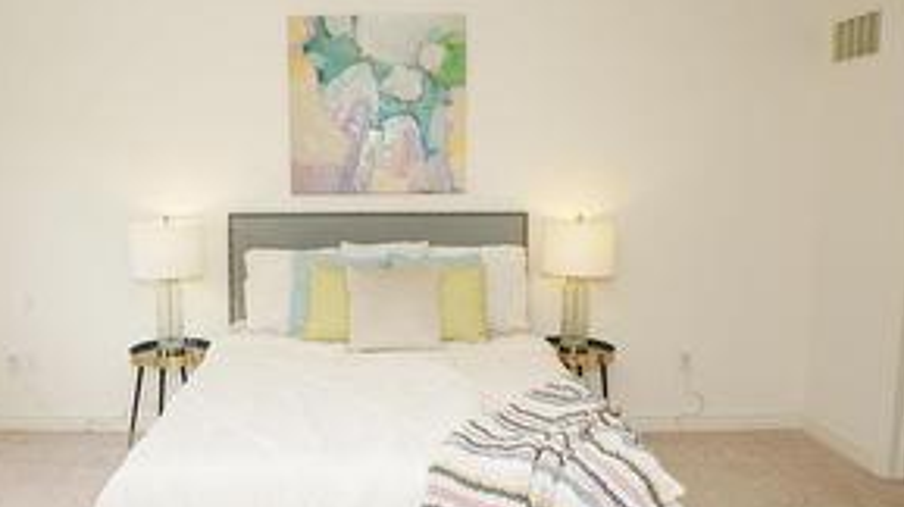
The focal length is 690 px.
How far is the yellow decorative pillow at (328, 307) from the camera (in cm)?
326.8
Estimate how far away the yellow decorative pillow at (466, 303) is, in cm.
327.1
